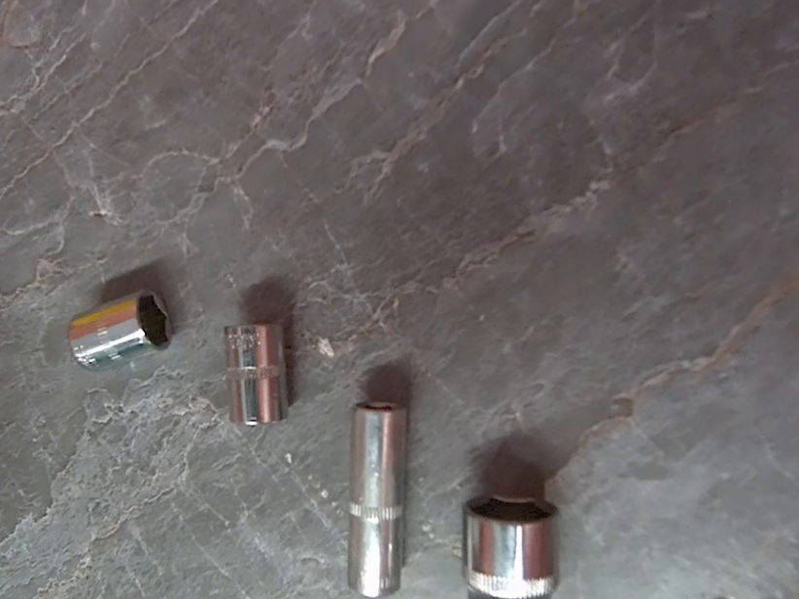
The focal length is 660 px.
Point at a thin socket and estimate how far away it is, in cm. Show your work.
Pixel: (374, 509)
Edges: (374, 597), (379, 403)
Apparent size = √((379 - 374)² + (597 - 403)²) = 194 px
Real size ≈ 4.9 cm
Distance = focal length × real size / apparent size = 660 × 4.9 / 194 = 16.7 cm
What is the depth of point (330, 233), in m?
0.184
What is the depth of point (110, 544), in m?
0.215
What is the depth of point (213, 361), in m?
0.198
